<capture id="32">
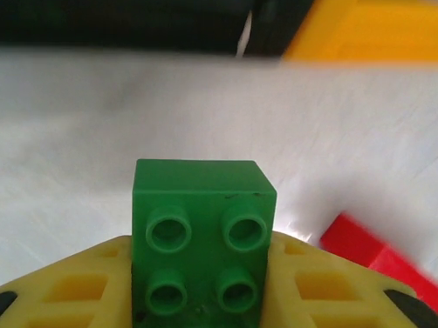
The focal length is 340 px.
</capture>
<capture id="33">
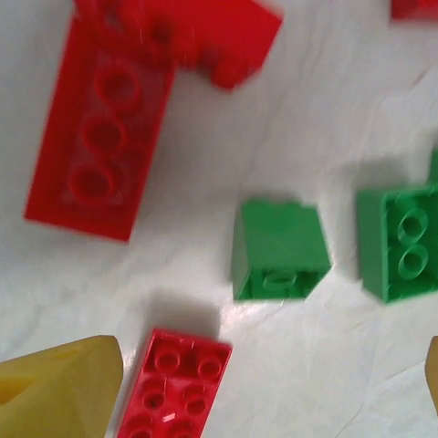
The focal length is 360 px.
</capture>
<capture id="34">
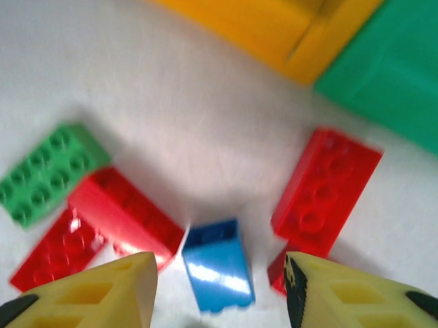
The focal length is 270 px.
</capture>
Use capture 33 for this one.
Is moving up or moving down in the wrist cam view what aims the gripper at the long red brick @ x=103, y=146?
up
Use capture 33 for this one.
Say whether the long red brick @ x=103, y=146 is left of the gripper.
yes
